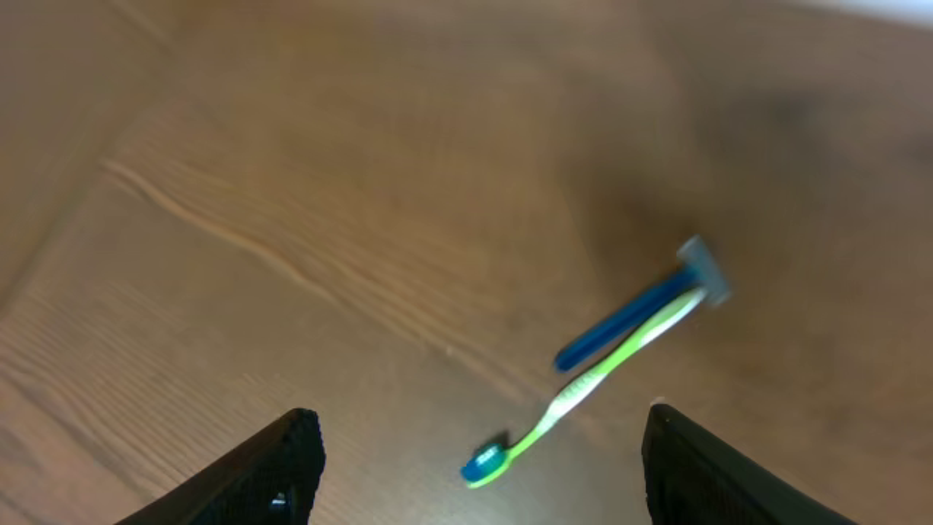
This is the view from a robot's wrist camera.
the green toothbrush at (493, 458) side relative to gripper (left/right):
right
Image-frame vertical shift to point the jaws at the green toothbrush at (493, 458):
down
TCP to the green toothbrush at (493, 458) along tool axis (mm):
137
